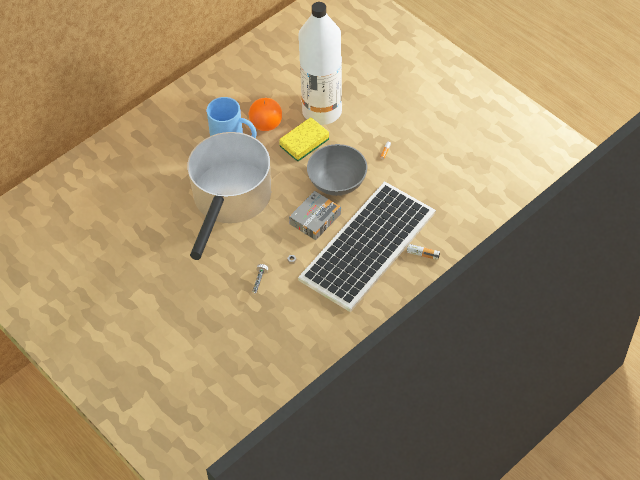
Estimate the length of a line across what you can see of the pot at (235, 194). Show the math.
True size ~ 15.9 cm
Edge pixels: (193, 196), (270, 193)
Apparent size = sqrt((270 - 193)**2 + (196 - 193)**2) = 77 px
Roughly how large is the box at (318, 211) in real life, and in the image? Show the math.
True size ~ 8.8 cm
Edge pixels: (301, 230), (329, 200)
Apparent size = sqrt((329 - 301)**2 + (230 - 200)**2) = 41 px
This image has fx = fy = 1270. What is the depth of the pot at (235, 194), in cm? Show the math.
Distance from the camera = focal length * true size / apparent size = 1270 * 15.9 / 77 = 262.2 cm
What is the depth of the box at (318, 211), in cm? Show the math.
Distance from the camera = focal length * true size / apparent size = 1270 * 8.8 / 41 = 272.6 cm
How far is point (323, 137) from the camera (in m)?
2.73
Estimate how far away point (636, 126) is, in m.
2.18
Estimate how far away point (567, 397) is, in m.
3.00
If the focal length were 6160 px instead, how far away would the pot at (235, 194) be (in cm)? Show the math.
Distance from the camera = focal length * true size / apparent size = 6160 * 15.9 / 77 = 1272.0 cm
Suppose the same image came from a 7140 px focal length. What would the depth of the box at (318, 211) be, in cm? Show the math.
Distance from the camera = focal length * true size / apparent size = 7140 * 8.8 / 41 = 1532.5 cm
